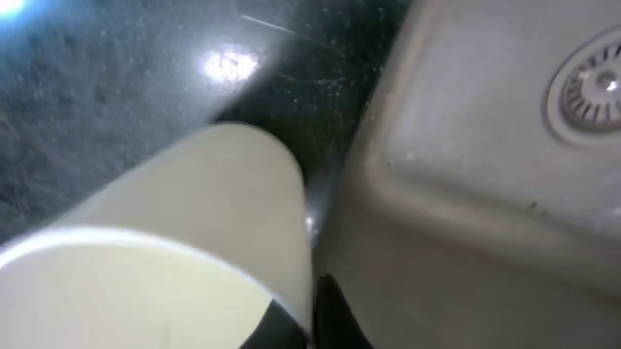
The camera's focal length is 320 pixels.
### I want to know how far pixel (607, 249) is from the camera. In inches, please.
5in

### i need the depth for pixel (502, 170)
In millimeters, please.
124mm

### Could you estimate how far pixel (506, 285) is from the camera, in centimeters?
14cm

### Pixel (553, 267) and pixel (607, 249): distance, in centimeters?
2cm

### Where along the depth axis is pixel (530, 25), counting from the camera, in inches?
4in

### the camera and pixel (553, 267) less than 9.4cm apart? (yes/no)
no

